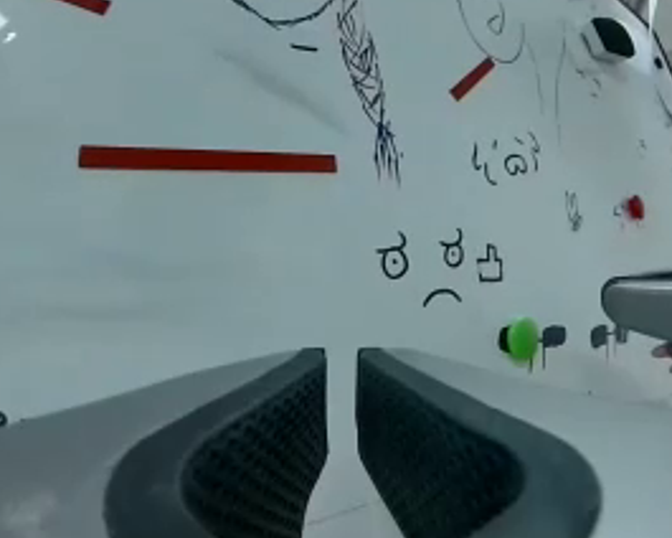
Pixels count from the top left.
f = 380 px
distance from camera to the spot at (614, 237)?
34.5 cm.
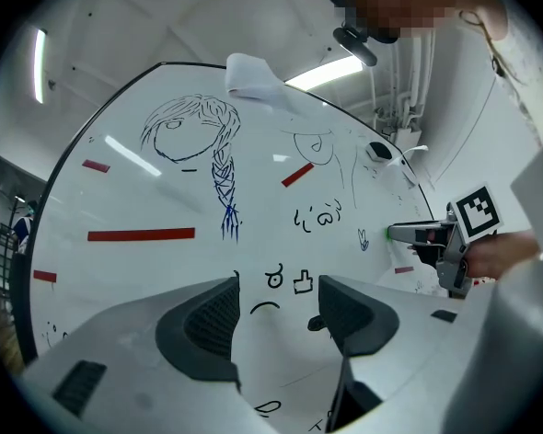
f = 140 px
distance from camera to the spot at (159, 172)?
13.7 cm.
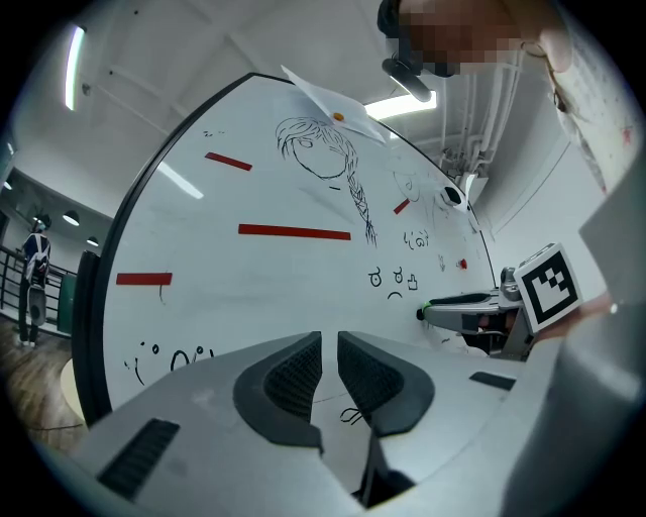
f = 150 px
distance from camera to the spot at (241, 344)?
11.0 cm.
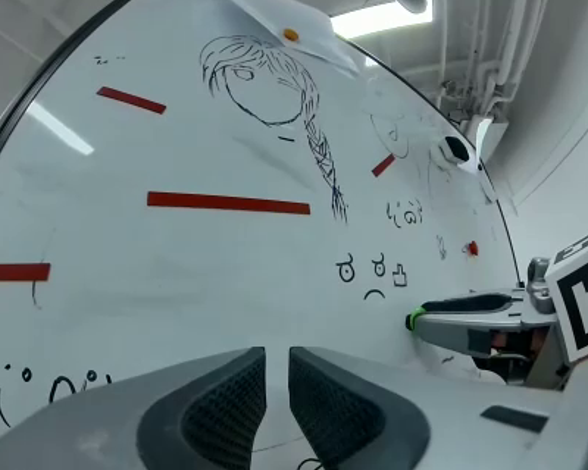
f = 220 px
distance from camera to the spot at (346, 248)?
20.2 cm.
